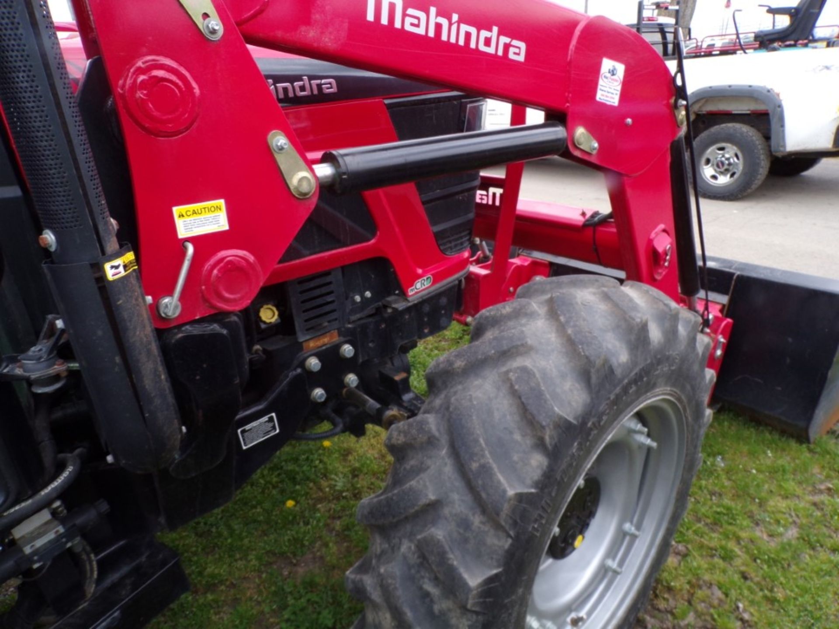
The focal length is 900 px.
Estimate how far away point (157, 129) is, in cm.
173.7
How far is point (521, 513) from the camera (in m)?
1.872
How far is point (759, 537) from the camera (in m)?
3.076
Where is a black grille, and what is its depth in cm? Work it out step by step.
Location: (317, 304)
Edge pixels: (308, 338), (326, 272)
Apparent size = √((326 - 308)² + (338 - 272)²) = 68 px
Real size ≈ 17.7 cm
Distance = focal length × real size / apparent size = 900 × 17.7 / 68 = 234.3 cm
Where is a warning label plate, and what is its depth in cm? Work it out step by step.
Location: (200, 218)
Edge pixels: (175, 222), (227, 214)
Apparent size = √((227 - 175)² + (222 - 214)²) = 53 px
Real size ≈ 10.7 cm
Distance = focal length × real size / apparent size = 900 × 10.7 / 53 = 181.7 cm
